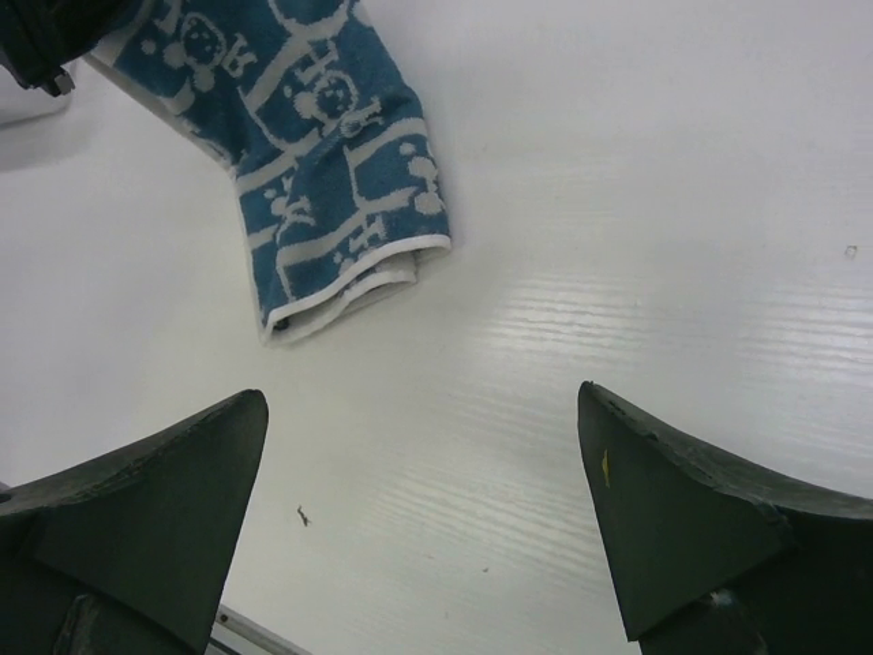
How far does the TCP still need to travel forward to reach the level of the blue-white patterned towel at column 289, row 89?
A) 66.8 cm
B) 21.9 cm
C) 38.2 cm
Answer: B
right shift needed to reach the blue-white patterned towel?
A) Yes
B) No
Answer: B
